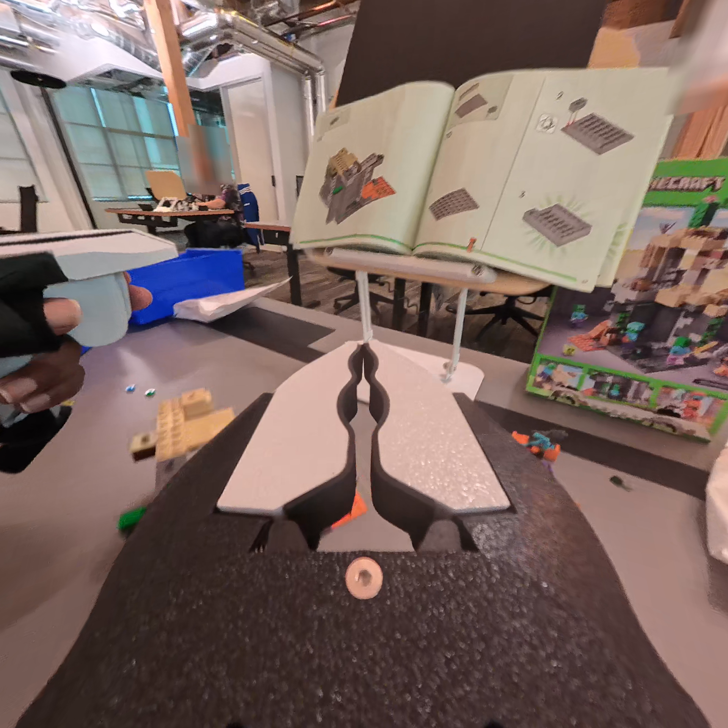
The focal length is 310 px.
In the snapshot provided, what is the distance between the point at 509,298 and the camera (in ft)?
7.257

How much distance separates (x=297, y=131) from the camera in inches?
187.12

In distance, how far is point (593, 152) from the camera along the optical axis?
0.872 feet

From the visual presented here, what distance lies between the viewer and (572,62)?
0.275 meters

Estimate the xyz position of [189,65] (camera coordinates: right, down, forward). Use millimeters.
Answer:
(-2354, -4035, 4127)

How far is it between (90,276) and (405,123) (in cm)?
33.2

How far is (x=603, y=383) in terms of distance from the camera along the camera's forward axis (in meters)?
0.367

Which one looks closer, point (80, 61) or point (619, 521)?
point (619, 521)

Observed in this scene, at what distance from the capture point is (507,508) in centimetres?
6.4

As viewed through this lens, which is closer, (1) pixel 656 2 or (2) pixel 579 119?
(2) pixel 579 119

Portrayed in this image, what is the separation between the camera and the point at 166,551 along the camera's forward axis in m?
0.056

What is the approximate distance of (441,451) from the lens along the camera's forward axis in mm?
76

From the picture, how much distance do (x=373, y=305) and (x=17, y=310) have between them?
2.470 meters

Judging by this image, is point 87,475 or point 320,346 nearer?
point 87,475

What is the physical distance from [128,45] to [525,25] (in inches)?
238.46

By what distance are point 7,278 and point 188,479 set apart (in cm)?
15.0

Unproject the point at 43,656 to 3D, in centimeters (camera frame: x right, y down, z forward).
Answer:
(-18.5, 17.0, 17.7)

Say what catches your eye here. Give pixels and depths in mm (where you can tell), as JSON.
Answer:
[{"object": "grey bench", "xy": [118, 590], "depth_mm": 51}, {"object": "open instruction booklet", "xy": [473, 169], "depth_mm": 294}, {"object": "blue bin", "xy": [189, 283], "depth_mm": 645}, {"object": "green brick", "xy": [132, 518]}, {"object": "green set box", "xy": [630, 315], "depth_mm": 334}]
